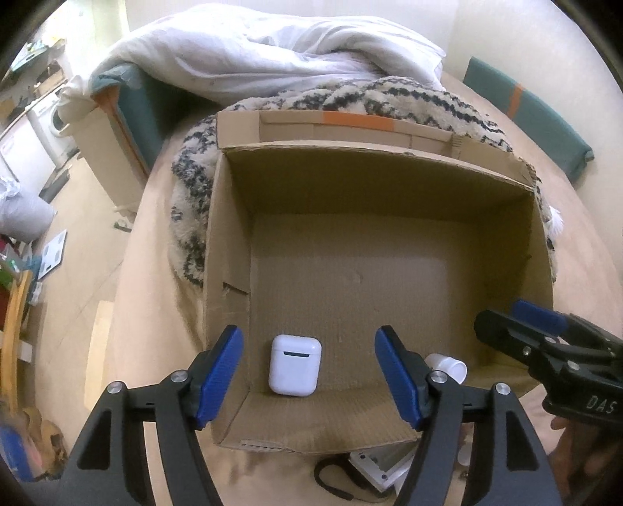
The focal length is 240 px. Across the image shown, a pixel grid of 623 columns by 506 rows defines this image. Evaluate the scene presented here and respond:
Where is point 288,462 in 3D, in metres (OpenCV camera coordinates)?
(-0.018, 0.177, 0.160)

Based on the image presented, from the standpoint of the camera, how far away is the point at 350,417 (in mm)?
146

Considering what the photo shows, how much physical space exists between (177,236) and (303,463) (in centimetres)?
24.6

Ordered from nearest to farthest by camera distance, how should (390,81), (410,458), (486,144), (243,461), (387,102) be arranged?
(410,458) < (243,461) < (486,144) < (387,102) < (390,81)

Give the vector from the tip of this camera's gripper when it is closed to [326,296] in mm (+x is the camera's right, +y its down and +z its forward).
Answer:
(17, -5, 92)

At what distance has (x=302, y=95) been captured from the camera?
0.986 feet

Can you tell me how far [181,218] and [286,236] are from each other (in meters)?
0.107

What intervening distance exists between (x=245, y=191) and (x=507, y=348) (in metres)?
0.210

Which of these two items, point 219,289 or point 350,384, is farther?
point 350,384

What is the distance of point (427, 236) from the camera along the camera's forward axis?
0.241 metres

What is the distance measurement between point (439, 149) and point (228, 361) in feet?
1.220

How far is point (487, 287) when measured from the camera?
0.228 metres

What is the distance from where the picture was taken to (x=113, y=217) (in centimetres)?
87.9

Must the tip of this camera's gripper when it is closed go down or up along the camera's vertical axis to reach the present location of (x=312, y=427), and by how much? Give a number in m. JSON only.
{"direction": "down", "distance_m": 0.073}

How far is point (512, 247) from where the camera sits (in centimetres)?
18.7

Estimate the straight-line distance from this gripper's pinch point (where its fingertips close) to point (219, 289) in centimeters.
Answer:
5.7

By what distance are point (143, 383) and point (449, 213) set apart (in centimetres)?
37.4

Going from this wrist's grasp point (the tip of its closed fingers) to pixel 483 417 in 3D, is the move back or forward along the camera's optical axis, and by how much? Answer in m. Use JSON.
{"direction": "back", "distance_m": 0.077}

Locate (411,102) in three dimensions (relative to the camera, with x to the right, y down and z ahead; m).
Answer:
(0.172, -0.270, 0.306)

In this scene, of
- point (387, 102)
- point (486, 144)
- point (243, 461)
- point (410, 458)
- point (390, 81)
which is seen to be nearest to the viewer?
point (410, 458)

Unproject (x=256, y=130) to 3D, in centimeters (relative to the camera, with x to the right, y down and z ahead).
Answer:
(-6.4, -16.3, 25.6)

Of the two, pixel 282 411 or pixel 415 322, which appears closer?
pixel 282 411

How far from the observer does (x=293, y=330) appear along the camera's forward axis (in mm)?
214

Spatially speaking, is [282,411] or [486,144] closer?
[282,411]

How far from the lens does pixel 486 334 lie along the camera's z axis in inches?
4.21

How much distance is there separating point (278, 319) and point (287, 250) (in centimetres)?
6.5

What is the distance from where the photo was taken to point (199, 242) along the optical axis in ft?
0.667
